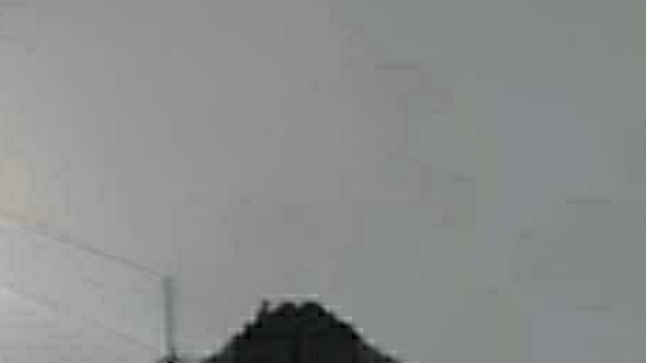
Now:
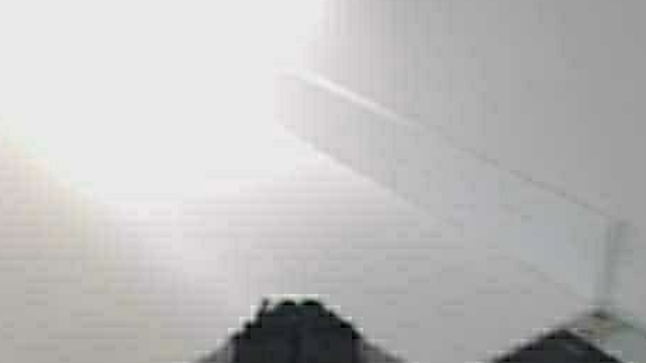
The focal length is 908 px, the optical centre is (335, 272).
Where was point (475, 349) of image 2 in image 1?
out of view
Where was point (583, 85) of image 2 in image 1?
[114, 161]
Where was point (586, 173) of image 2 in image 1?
[133, 238]
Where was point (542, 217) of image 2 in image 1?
[110, 283]
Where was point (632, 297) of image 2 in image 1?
[193, 341]
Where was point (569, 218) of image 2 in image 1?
[131, 281]
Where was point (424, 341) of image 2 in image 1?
out of view
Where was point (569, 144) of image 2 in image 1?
[115, 214]
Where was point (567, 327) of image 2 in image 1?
out of view
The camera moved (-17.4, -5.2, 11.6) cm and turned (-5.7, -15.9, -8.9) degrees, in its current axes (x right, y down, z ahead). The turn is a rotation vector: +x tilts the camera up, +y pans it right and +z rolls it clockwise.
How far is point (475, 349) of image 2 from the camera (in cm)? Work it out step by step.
Same point in image 1: out of view, so can't triangulate
Depth by eye ~ 85.6 cm
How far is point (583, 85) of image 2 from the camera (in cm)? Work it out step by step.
Same point in image 1: (114, 161)
Lens distortion: small
Corrected for the turn = (114, 161) rotated by (5.7, 15.9, 8.9) degrees = (394, 58)
Shift in x = 394 - 583 = -189 px
Pixels from centre = 394 - 335 = 59 px
Depth = (focal length * move right - pixels from centre * move ahead) / shift = (908 * (-17.4) - 59 * 11.6) / (-189) = (-15799.2 - 684.4) / (-189) = -16483.6 / (-189) = 87.2 cm
